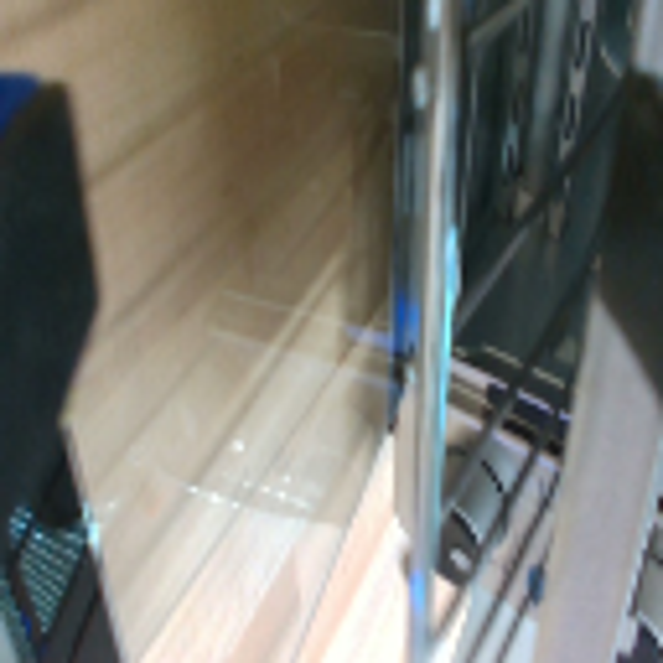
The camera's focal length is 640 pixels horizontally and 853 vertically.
What's the z-distance of the spot at pixel x=510, y=442 from the camera? Report lengths in cm. Answer in JSON.

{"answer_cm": 25.6}

What's the camera depth reading for the spot at pixel x=458, y=422? Report lengths in cm. Answer in JSON.

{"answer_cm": 26.7}

What's the z-distance of the spot at pixel x=520, y=75 from the camera? Report lengths in cm. Answer in JSON.

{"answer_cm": 29.8}

Which of the two, the spot at pixel x=505, y=106 or the spot at pixel x=551, y=406, is further from the camera? Answer in JSON.

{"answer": "spot at pixel x=505, y=106"}

If you stretched a string from the spot at pixel x=510, y=442 straight to the spot at pixel x=577, y=54, how long would it be? Report lengths in cm. Answer in JSON.

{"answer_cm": 13.2}

I need the actual distance from the spot at pixel x=458, y=422 to the spot at pixel x=551, y=406, not the on-screen one. Report lengths in cm. Answer in JSON.

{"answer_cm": 3.8}

Give the 3D distance separating the spot at pixel x=505, y=106 and the spot at pixel x=505, y=90. Report lengths in cm. Answer in JSON.

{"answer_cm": 0.6}

